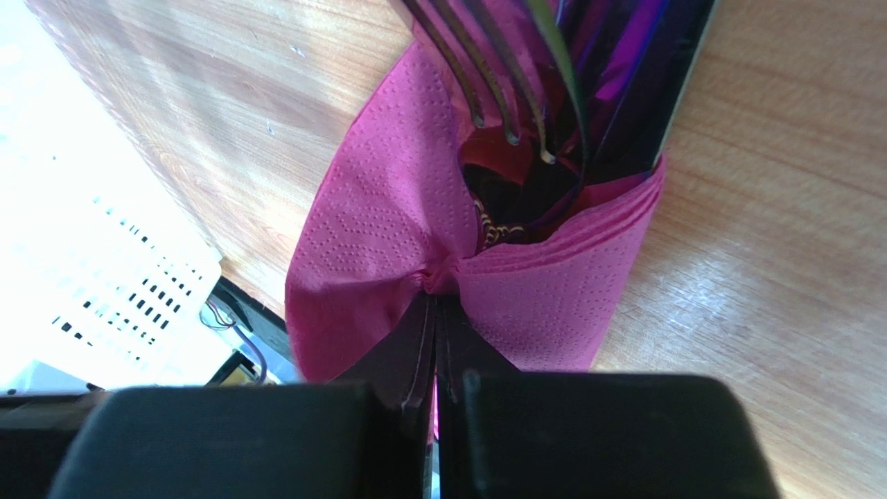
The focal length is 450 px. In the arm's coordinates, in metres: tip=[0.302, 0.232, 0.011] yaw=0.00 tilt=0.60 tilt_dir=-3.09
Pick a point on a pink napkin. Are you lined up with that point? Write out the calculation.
Pink napkin: at (386, 247)
Spot straight below the gripper: (441, 292)
Gap right in the picture ≈ -0.007 m
Gap up in the picture ≈ 0.037 m
Picture right, in the arm's axes = (cos(yaw), sin(yaw)) = (cos(0.00), sin(0.00)) = (1.000, 0.000)
Picture up, in the arm's axes = (-sin(yaw), cos(yaw)) = (0.000, 1.000)
Move = gap right × picture right + gap up × picture up = -0.007 × (1.000, 0.000) + 0.037 × (0.000, 1.000) = (-0.007, 0.037) m
New position = tip + move = (0.302, 0.232) + (-0.007, 0.037) = (0.295, 0.269) m
Distance to move = √((-0.007)² + 0.037²) = 0.038 m
Lined up (within 0.02 m)? 0.038 ≥ 0.02, so no
